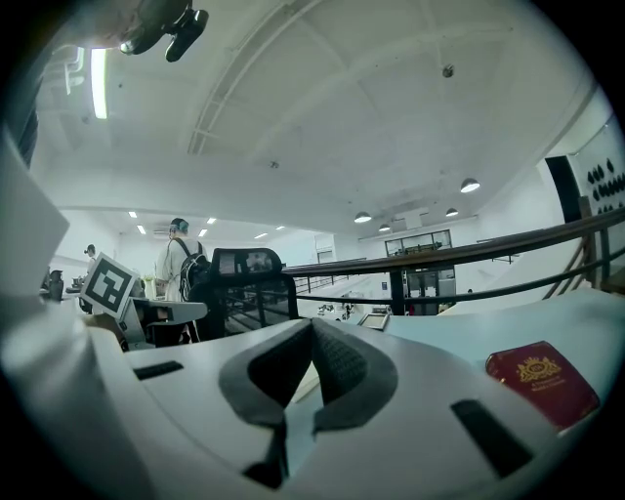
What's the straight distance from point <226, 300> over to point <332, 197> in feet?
13.8 feet

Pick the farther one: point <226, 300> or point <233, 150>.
Point <233, 150>

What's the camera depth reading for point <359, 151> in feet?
9.2 feet

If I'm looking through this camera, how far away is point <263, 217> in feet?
10.0 feet

